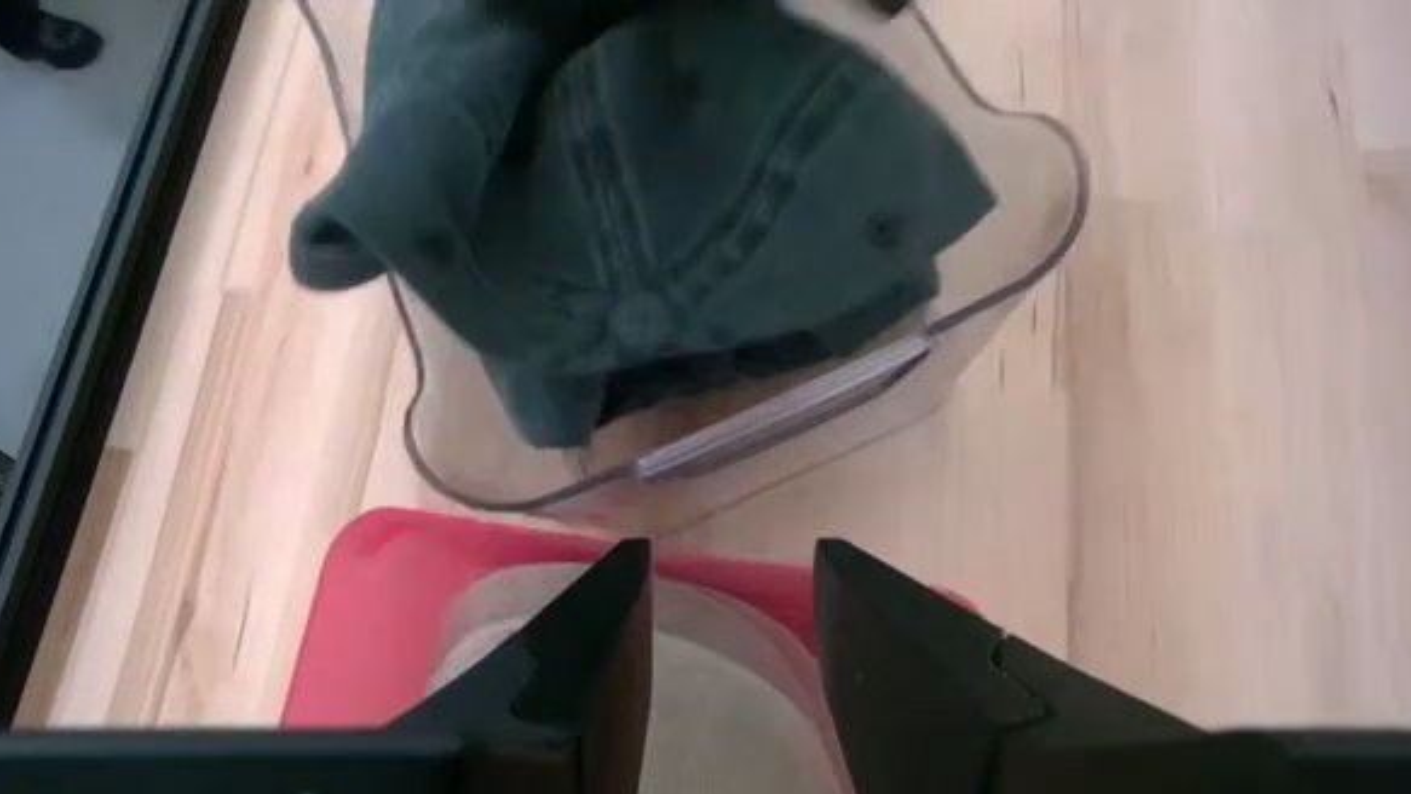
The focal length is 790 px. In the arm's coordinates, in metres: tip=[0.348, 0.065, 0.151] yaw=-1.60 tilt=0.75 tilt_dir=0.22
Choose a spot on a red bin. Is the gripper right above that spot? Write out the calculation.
Red bin: at (407, 606)
Spot straight below the gripper: (807, 675)
Gap right in the picture ≈ -0.141 m
Gap up in the picture ≈ 0.026 m
Picture right, in the arm's axes = (cos(yaw), sin(yaw)) = (cos(-1.60), sin(-1.60)) = (-0.029, -1.000)
Picture up, in the arm's axes = (-sin(yaw), cos(yaw)) = (1.000, -0.029)
Move = gap right · picture right + gap up · picture up = -0.141 · (-0.029, -1.000) + 0.026 · (1.000, -0.029) = (0.030, 0.140) m
Goal = tip + move = (0.348, 0.065) + (0.030, 0.140) = (0.378, 0.205) m
Length of the move = √(0.030² + 0.140²) = 0.143 m
Lined up (within 0.02 m)? 0.143 ≥ 0.02, so no
